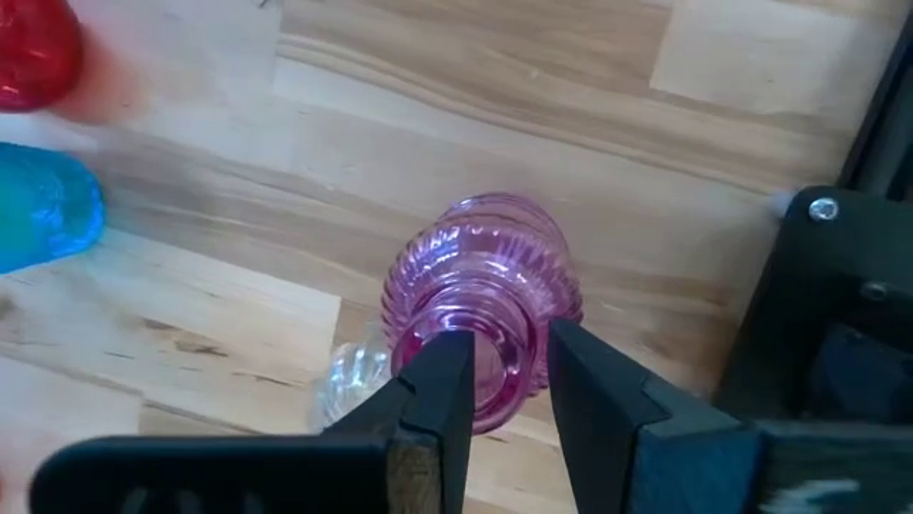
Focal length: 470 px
Prompt: As the camera sees it, on which side, right or left, is the blue vase at (52, 207) free to be touched without a sideways swipe also catching the ribbed pink vase at (482, 279)?
Response: left

Prompt: If a plate must go to the left of both the ribbed pink vase at (482, 279) and the blue vase at (52, 207) in the image, which one must it go beside, the ribbed pink vase at (482, 279) or the blue vase at (52, 207)?
Response: the blue vase

Prompt: Of the statements the blue vase at (52, 207) is nearer or the ribbed pink vase at (482, 279) is nearer, regarding closeness to the lens, which one is an error?
Response: the blue vase is nearer

Prompt: Scanning the photo from top to bottom, do you reach the red vase at (39, 26) after the ribbed pink vase at (482, 279)?
Response: no

